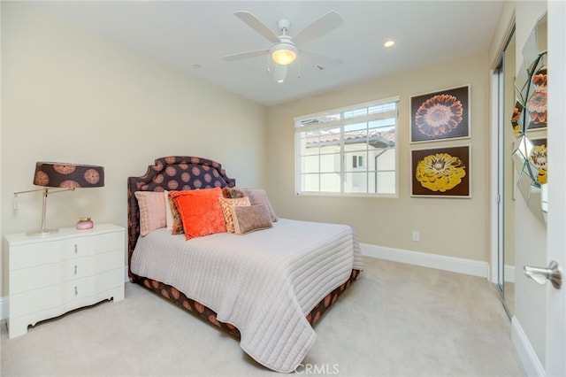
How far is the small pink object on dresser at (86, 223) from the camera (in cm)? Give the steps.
Edges: (76, 223), (93, 223)
Actual size: about 16.3 cm
Size in the image = 93 - 76 = 17 px
Focal length: about 240 px
Distance from the camera = focal length * actual size / size in the image = 240 * 16.3 / 17 = 230.1 cm
